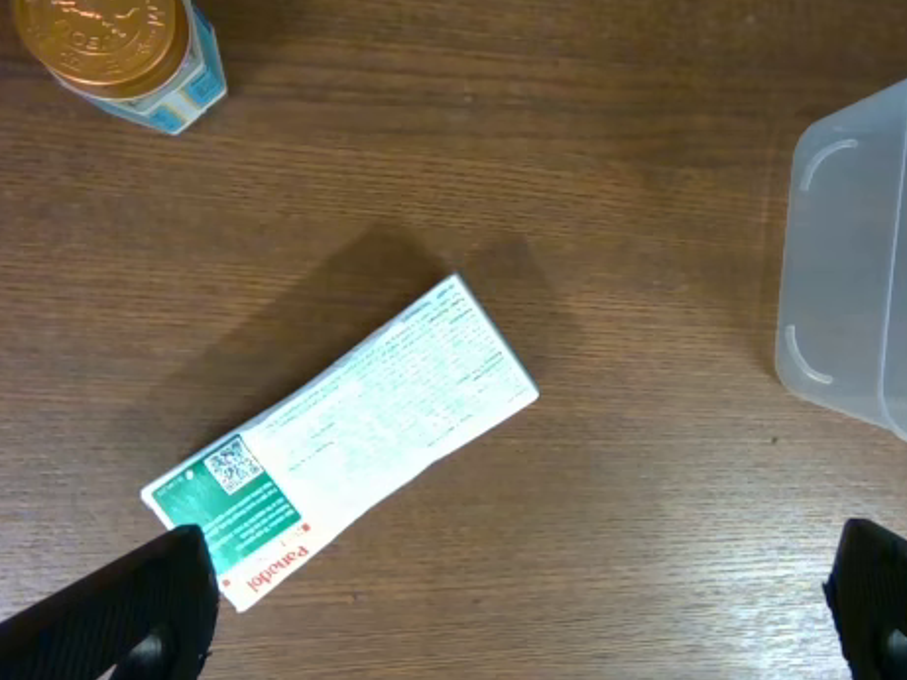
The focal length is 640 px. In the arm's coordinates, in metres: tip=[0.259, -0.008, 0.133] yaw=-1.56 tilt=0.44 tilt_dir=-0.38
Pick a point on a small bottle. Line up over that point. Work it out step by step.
Small bottle: at (119, 36)
Where the gripper would land: (464, 418)
Offset right in the picture ≈ -0.091 m
Offset up in the picture ≈ 0.106 m
Picture right, in the arm's axes = (cos(yaw), sin(yaw)) = (cos(-1.56), sin(-1.56)) = (0.011, -1.000)
Picture up, in the arm's axes = (-sin(yaw), cos(yaw)) = (1.000, 0.011)
Move = offset right · picture right + offset up · picture up = -0.091 · (0.011, -1.000) + 0.106 · (1.000, 0.011) = (0.105, 0.092) m
Goal = tip + move = (0.259, -0.008) + (0.105, 0.092) = (0.364, 0.084) m
Length of the move = √(0.105² + 0.092²) = 0.140 m
Lined up before moving (within 0.02 m)? 0.140 ≥ 0.02, so no
